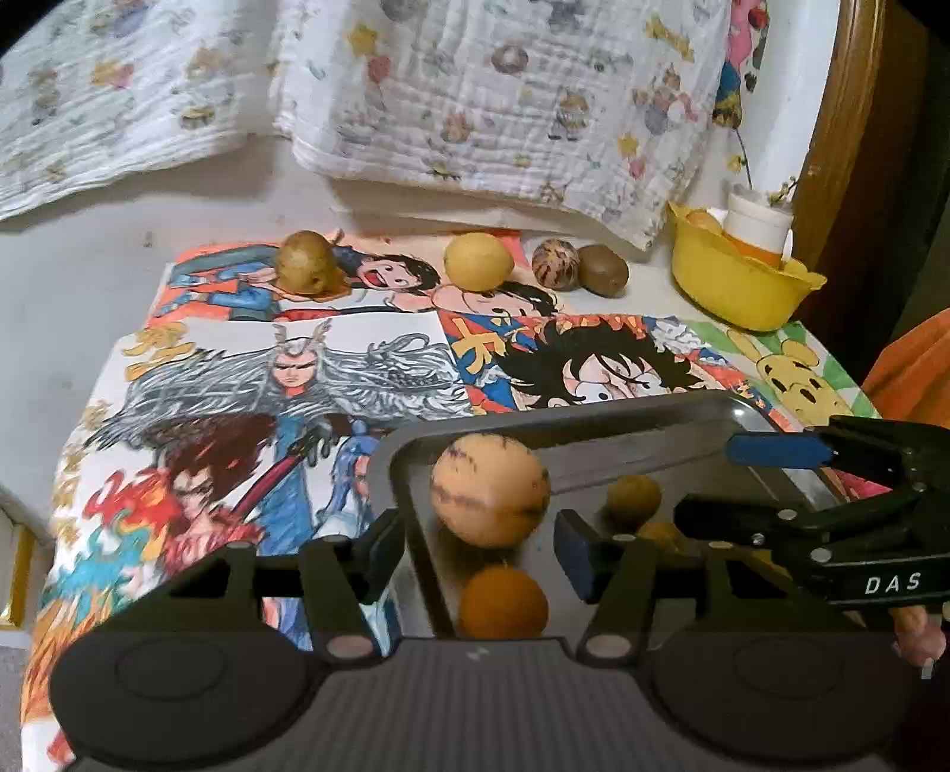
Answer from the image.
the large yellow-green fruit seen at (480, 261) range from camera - 37cm.
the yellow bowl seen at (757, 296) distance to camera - 40cm.
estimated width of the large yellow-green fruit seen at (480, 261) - 6cm.
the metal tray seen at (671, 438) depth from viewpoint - 28cm.
